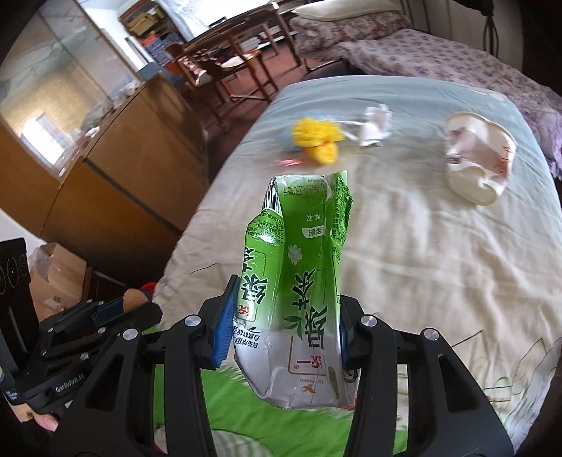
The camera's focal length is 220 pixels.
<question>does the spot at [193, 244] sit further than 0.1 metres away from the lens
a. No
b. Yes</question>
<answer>b. Yes</answer>
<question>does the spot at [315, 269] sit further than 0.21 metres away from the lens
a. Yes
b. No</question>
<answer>b. No</answer>
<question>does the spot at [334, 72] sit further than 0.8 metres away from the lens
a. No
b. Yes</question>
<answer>b. Yes</answer>
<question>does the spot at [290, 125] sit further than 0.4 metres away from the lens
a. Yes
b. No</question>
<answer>b. No</answer>
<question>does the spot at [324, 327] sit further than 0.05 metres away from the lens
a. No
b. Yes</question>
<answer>b. Yes</answer>
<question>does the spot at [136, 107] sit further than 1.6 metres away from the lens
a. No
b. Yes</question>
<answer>a. No</answer>
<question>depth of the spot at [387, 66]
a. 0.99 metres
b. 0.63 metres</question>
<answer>b. 0.63 metres</answer>
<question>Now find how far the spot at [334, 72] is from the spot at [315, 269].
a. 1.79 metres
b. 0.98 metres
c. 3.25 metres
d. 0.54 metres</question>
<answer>a. 1.79 metres</answer>
